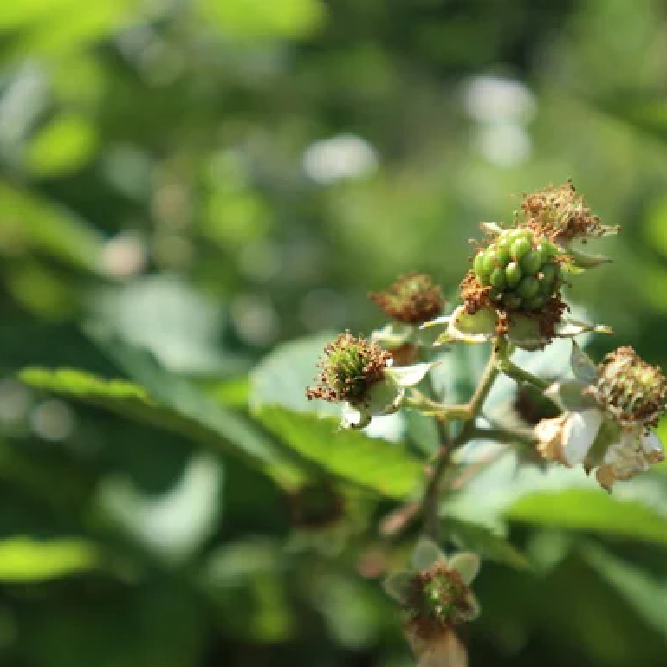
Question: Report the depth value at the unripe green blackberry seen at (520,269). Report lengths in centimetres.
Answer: About 18.0 cm

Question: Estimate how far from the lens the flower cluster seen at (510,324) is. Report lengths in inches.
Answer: About 7.2 in

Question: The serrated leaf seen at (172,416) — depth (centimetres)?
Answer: About 20.3 cm

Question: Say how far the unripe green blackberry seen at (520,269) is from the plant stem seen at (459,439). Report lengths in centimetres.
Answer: About 2.7 cm

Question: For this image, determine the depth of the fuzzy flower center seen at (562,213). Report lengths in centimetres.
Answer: About 19.2 cm

